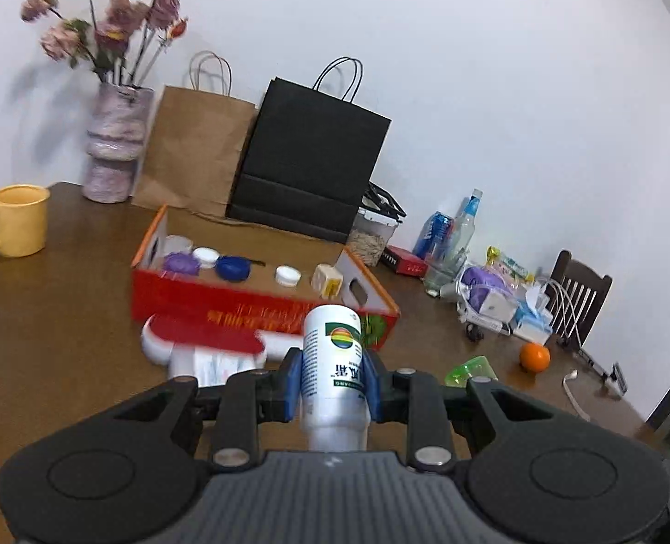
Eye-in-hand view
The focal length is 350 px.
How much farther from the camera is point 191,236 than the red box at 262,301?
(A) 16.4 centimetres
(B) 11.3 centimetres
(C) 34.7 centimetres
(D) 23.9 centimetres

A

camera to point 228,326 distance pls
(A) 17.7 centimetres
(B) 36.2 centimetres
(C) 73.7 centimetres
(D) 150.2 centimetres

B

distance camera the purple lid at 181,263
(A) 45.1 centimetres
(B) 31.4 centimetres

A

For this photo, is point 552,238 or the white pill bottle at 332,356 closer to the camera?
(A) point 552,238
(B) the white pill bottle at 332,356

B

closer to camera: point 332,359 or point 282,53?
(A) point 332,359
(B) point 282,53

A

What's the distance to point 92,227 from the camera position?
(A) 137.8 centimetres
(B) 47.7 centimetres
(C) 81.1 centimetres

B

